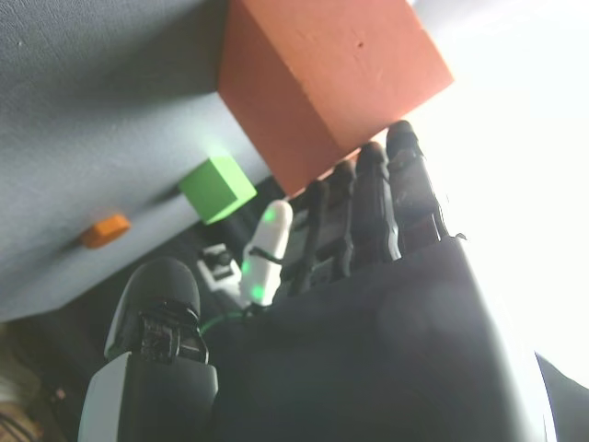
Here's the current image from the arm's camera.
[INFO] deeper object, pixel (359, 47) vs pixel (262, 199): pixel (262, 199)
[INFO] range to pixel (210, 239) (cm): 84
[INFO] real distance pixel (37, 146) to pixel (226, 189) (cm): 22
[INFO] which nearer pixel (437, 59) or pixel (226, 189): pixel (437, 59)
